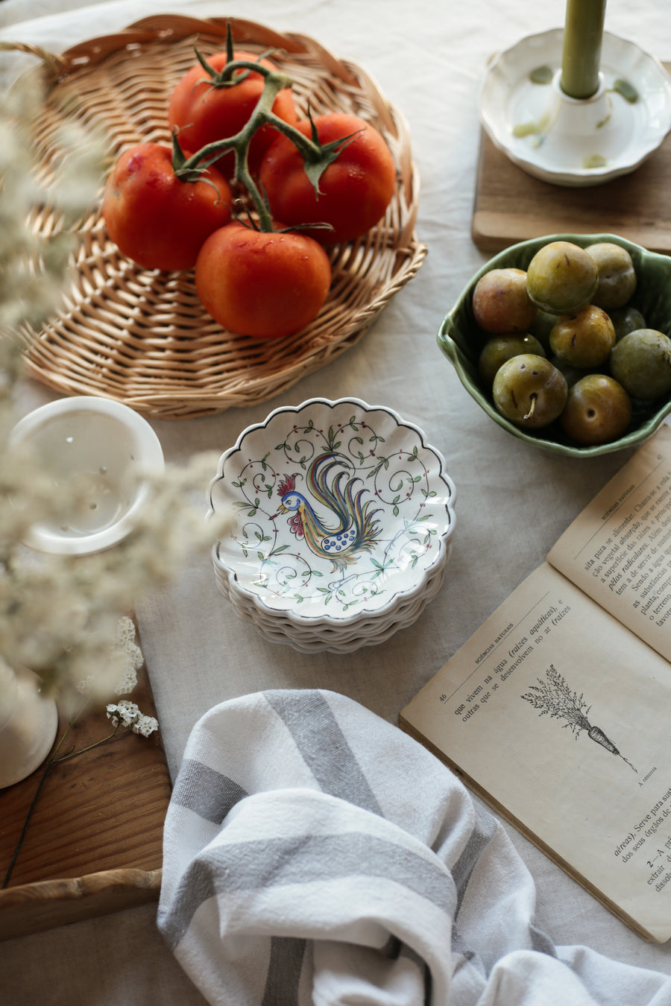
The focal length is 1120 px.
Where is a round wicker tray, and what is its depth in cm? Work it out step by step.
Location: (165, 308)
Edge pixels: (177, 416), (235, 18)
Apparent span = sqrt((235 - 177)^2 + (416 - 18)^2) = 402 px
Actual span: about 23.5 cm
Depth = focal length * actual span / apparent span = 1120 * 23.5 / 402 = 65.5 cm
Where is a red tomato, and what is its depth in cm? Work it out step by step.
Location: (262, 279)
Edge pixels: (195, 270), (328, 289)
Apparent span = sqrt((328 - 195)^2 + (289 - 270)^2) = 134 px
Actual span: about 7.1 cm
Depth = focal length * actual span / apparent span = 1120 * 7.1 / 134 = 59.3 cm
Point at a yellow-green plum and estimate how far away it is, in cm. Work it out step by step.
Location: (529, 390)
Edge pixels: (503, 364), (555, 419)
Apparent span = sqrt((555 - 503)^2 + (419 - 364)^2) = 76 px
Actual span: about 3.8 cm
Depth = focal length * actual span / apparent span = 1120 * 3.8 / 76 = 56.0 cm
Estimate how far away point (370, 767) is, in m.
0.535
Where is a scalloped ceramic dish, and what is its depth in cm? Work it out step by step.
Location: (332, 523)
Edge pixels: (288, 640), (374, 408)
Apparent span = sqrt((374 - 288)^2 + (640 - 408)^2) = 247 px
Actual span: about 12.9 cm
Depth = focal length * actual span / apparent span = 1120 * 12.9 / 247 = 58.5 cm
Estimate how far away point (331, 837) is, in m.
0.498
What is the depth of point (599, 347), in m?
0.569
